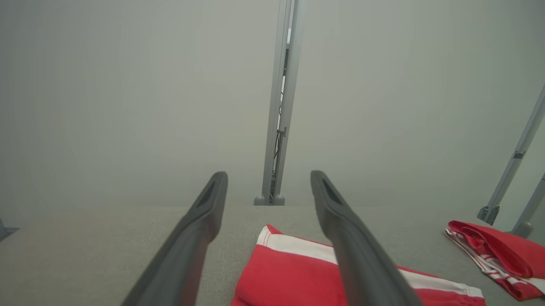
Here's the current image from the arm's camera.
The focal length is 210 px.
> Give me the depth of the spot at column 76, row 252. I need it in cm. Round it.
Close to 29 cm.
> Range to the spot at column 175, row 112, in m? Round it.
Somewhere near 0.63 m.
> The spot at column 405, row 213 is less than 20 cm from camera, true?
no
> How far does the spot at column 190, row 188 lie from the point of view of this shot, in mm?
Somewhere near 720 mm.
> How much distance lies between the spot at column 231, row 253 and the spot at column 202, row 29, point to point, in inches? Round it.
Straight line: 23 in.
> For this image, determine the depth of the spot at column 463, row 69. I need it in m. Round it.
Roughly 0.70 m from the viewpoint.
